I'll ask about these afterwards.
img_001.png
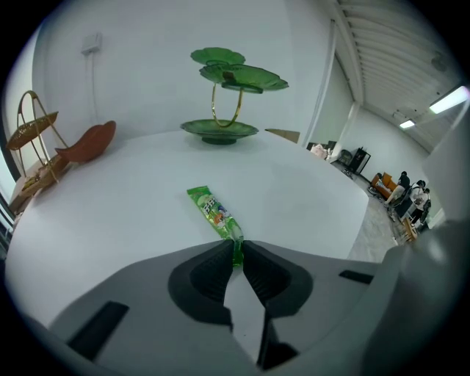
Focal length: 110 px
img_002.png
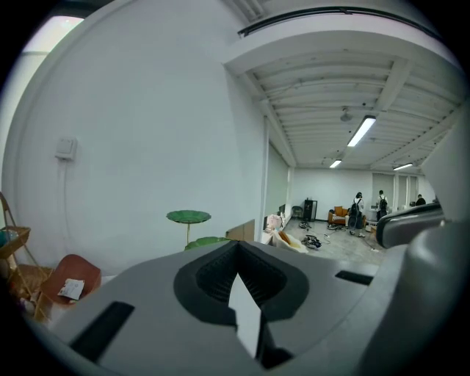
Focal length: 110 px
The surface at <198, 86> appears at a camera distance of 63.6 centimetres.
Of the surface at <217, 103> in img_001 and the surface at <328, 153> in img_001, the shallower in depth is the surface at <217, 103> in img_001.
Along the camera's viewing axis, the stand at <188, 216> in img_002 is 43.2 centimetres out.
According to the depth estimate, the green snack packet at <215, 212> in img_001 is 13.0 centimetres from the camera.
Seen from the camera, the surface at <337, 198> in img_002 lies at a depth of 395.4 centimetres.
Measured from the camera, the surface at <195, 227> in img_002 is 72.9 centimetres away.
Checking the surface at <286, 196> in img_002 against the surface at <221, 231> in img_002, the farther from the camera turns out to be the surface at <286, 196> in img_002.
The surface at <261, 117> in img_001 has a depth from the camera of 76.0 centimetres.
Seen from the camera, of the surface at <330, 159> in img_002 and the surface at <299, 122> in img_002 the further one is the surface at <330, 159> in img_002.
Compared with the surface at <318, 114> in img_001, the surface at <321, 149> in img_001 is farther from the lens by 106.3 centimetres.
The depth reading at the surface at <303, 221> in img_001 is 14.2 centimetres.
